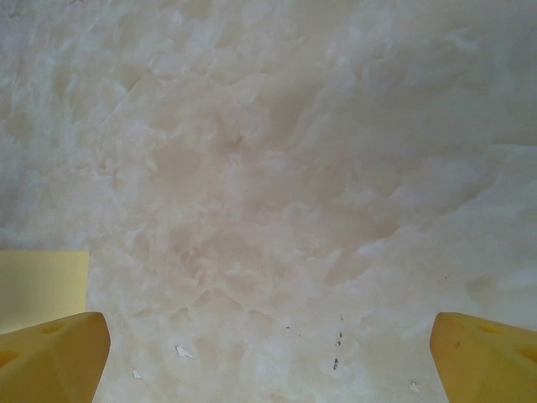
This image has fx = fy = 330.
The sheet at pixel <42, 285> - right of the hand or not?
no
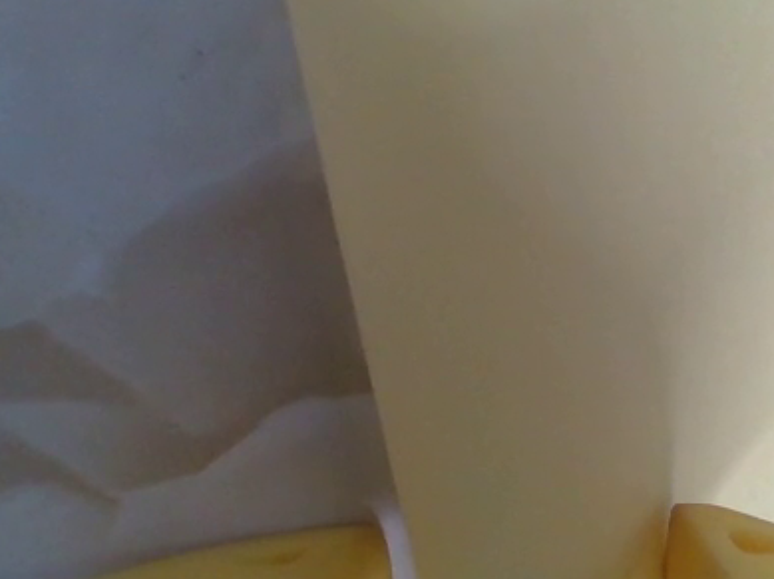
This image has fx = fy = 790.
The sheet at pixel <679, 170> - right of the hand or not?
yes
